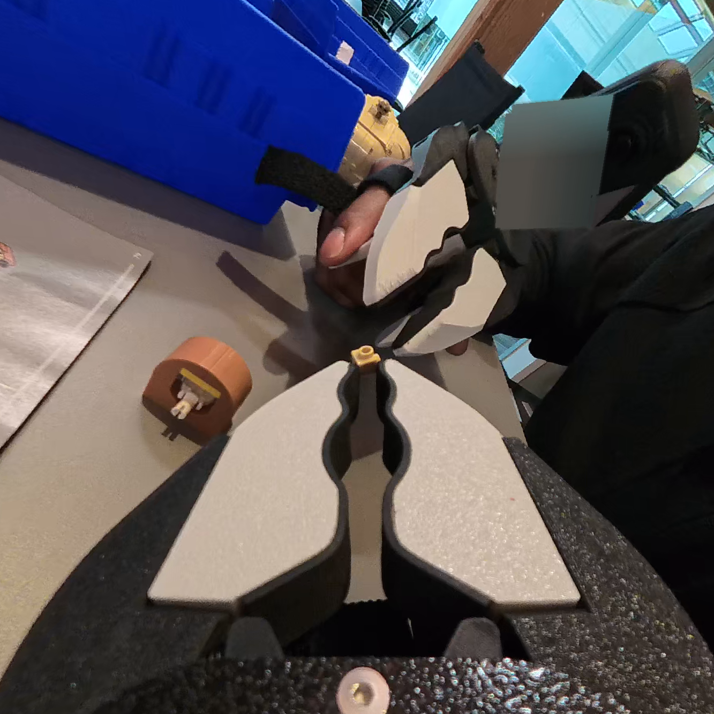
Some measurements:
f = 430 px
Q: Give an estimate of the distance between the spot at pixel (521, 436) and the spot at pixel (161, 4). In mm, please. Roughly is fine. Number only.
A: 332
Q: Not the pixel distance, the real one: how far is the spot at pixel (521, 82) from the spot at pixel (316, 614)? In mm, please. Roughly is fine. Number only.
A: 5075
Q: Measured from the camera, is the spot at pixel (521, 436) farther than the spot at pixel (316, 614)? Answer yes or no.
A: Yes
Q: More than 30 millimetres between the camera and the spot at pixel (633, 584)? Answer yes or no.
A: Yes
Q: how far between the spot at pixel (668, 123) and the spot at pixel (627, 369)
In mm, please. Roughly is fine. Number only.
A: 173
